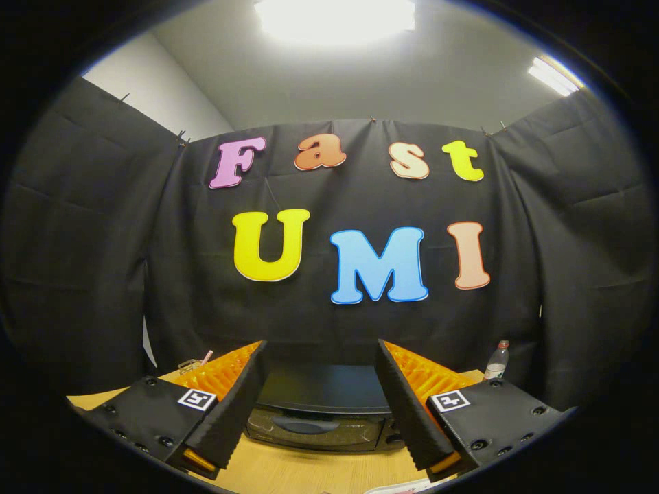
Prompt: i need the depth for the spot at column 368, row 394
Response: 321 mm

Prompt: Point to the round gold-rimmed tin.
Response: no round gold-rimmed tin in this image

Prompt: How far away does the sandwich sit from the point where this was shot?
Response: sandwich not visible

